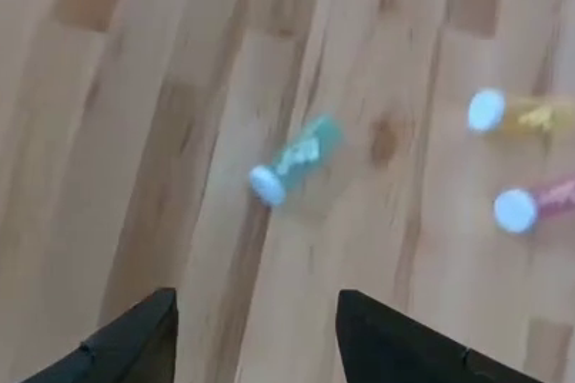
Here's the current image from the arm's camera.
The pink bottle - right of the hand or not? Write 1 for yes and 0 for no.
1
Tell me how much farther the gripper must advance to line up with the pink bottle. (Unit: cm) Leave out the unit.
17.7
